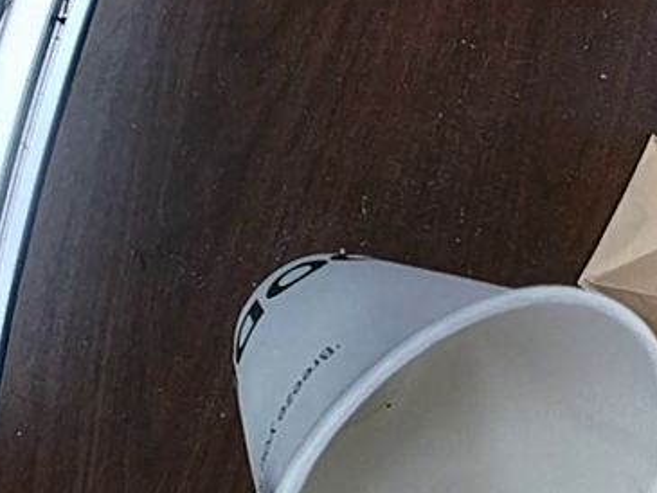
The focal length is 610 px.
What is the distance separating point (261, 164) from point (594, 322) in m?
0.215

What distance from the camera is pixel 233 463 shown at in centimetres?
31.8

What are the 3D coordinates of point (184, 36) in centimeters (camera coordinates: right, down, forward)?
(-6.9, -10.2, 28.0)

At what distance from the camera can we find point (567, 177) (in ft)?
1.126

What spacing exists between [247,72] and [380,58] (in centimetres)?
7.0

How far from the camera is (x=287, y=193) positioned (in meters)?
0.304

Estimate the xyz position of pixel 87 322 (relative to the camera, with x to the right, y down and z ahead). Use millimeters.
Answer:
(-120, 40, 289)

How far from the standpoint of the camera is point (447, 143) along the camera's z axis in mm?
321

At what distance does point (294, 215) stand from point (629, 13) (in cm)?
25.2

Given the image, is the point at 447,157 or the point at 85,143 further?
the point at 447,157

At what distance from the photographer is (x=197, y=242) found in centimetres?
29.6

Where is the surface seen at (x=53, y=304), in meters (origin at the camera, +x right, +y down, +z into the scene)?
(-0.137, 0.031, 0.283)

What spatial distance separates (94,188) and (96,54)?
6.6 cm

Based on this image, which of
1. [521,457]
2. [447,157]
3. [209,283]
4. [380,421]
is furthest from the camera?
[447,157]

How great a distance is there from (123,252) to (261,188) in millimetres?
76

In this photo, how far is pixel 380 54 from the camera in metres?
0.305

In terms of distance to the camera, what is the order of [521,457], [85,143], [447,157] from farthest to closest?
[447,157]
[85,143]
[521,457]

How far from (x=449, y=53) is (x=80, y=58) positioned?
0.192 meters

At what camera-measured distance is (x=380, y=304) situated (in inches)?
4.37

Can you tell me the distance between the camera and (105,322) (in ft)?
0.954

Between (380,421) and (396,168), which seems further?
(396,168)

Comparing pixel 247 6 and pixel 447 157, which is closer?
pixel 247 6

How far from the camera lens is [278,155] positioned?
0.300 m
